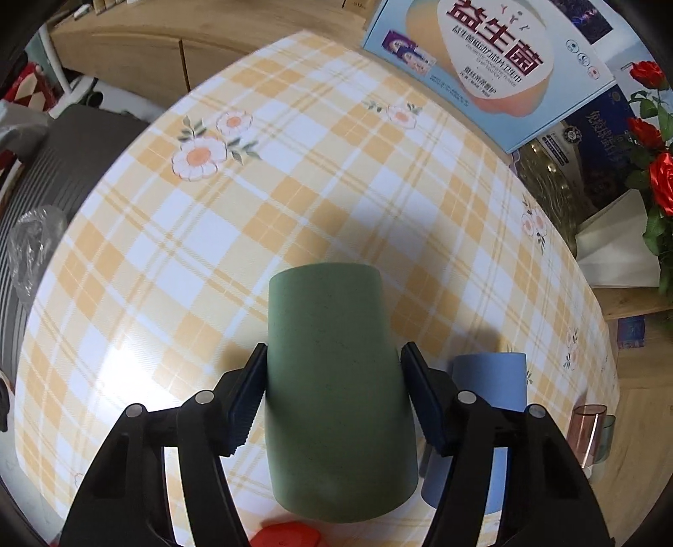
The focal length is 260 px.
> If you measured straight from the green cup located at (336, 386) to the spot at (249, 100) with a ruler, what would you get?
The distance is about 8.0 in.
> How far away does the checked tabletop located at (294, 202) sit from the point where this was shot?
The depth is 6.1 in.
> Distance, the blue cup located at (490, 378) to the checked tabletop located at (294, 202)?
~6.3 in
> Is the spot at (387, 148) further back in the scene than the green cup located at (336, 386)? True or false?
True
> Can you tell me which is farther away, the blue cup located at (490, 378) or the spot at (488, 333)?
the spot at (488, 333)
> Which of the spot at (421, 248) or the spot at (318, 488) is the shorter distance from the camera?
I'd say the spot at (318, 488).
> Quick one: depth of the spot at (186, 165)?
Close to 5.4 in.
